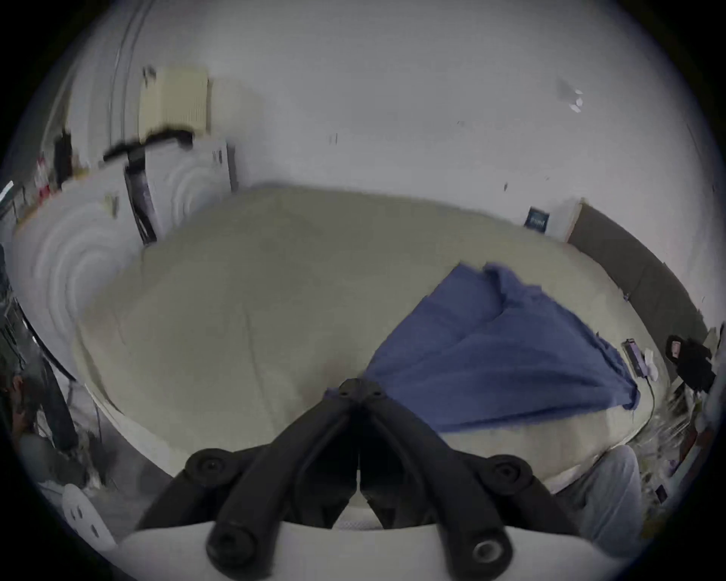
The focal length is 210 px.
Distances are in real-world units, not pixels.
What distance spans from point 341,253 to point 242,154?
3.683 feet

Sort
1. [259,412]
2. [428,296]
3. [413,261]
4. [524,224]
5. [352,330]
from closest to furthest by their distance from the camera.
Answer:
[259,412], [352,330], [428,296], [413,261], [524,224]

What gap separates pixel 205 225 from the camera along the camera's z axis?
0.574 m

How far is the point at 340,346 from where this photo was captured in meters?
0.283

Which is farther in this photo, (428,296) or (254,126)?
(254,126)

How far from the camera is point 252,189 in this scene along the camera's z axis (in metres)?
0.933

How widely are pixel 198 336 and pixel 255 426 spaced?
0.568 feet

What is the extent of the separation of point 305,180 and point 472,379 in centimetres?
120.5

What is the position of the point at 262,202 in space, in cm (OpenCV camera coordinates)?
(-40.2, -35.1, 74.4)

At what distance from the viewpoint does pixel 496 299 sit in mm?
379

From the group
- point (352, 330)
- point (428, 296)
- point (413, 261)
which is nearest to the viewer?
point (352, 330)

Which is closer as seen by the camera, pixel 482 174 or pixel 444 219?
pixel 444 219

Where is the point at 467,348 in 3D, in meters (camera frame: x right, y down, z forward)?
(0.149, 0.083, 0.279)

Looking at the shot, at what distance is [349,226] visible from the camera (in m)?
0.591

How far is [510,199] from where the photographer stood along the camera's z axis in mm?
987

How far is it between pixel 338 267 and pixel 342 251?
0.066 meters

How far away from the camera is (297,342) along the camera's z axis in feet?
0.917

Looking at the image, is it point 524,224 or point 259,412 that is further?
point 524,224

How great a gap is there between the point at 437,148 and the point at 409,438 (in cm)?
119.8

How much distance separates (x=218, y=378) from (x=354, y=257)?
0.343m

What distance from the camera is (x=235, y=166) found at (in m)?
1.021

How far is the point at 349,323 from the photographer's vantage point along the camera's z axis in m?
0.315

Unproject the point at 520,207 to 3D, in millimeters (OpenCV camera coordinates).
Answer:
(938, -502, 1002)
